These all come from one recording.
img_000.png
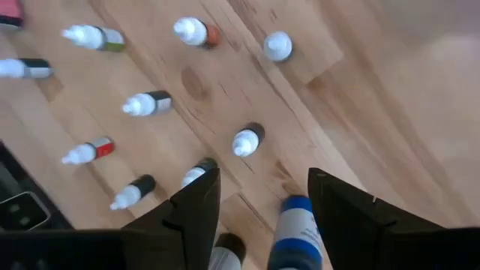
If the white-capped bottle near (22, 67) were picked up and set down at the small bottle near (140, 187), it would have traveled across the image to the right.
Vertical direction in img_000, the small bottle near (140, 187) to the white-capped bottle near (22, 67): up.
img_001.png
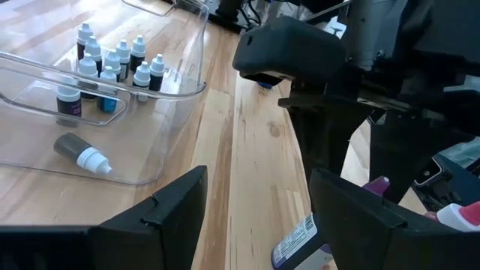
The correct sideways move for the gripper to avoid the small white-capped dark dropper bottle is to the right.
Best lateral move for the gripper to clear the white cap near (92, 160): right.
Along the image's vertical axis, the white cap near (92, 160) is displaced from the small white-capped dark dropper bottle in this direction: down.
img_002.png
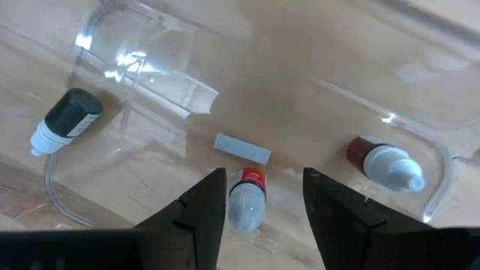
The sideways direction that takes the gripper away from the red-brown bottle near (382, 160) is left.
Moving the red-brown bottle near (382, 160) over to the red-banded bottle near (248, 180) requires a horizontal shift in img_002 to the left.
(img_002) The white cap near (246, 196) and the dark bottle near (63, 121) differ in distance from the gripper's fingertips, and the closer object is the white cap.
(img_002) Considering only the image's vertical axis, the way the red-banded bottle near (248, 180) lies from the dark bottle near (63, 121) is down.
